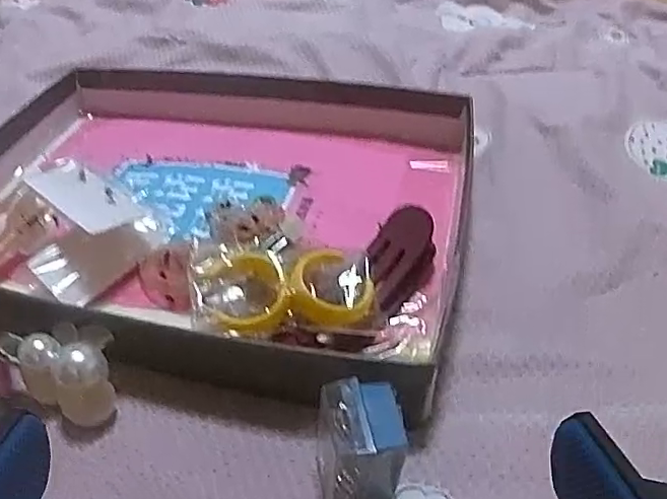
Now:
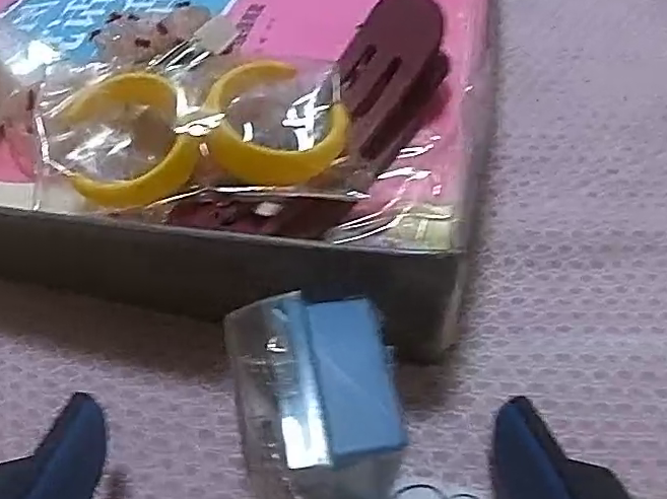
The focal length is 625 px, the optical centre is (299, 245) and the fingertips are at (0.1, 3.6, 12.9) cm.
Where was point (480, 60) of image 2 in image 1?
[455, 249]
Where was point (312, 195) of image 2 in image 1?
[351, 332]
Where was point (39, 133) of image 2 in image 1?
[182, 281]
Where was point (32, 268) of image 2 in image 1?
[169, 363]
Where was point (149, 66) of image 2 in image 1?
[254, 248]
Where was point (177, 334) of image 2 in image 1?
[267, 406]
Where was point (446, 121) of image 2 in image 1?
[431, 287]
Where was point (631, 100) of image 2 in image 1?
[553, 271]
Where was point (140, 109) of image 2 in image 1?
[254, 275]
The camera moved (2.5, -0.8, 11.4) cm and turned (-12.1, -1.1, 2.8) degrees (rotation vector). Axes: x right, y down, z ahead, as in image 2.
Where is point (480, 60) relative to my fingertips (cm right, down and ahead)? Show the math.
In image 1: (455, 249)
Lens distortion: too large to triangulate
Estimated depth ≈ 16.5 cm
Right of the camera ≈ 5.1 cm
Down from the camera ≈ -5.2 cm
Offset = (right, down, depth) - fingertips = (5.1, -5.2, 16.5) - (0.1, 3.6, 12.9) = (5.0, -8.8, 3.6) cm
Would the fingertips close on that exact spot? no
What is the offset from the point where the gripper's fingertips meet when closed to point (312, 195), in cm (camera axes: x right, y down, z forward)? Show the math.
In image 1: (351, 332)
Lens distortion: small
Corrected for the turn = (351, 332) rotated by (12.1, 1.1, -2.8) degrees = (364, 197)
Parallax in x = 364 - 312 = 52 px
Pixels from centre = 364 - 299 = 65 px
Depth = (focal length · move right - pixels from centre · move ahead) / parallax = (625 · 2.5 - 65 · 11.4) / 52 = (1562.5 - 741) / 52 = 821.5 / 52 = 15.8 cm
Right of the camera = (x - centre x) · depth / focal length = (312 - 299) · 15.8 / 625 = 0.3 cm
Down from the camera = (y - centre y) · depth / focal length = (195 - 245) · 15.8 / 625 = -1.3 cm
Offset = (right, down, depth) - fingertips = (0.3, -1.3, 15.8) - (0.1, 3.6, 12.9) = (0.2, -4.9, 2.9) cm
Would the fingertips close on that exact spot? no
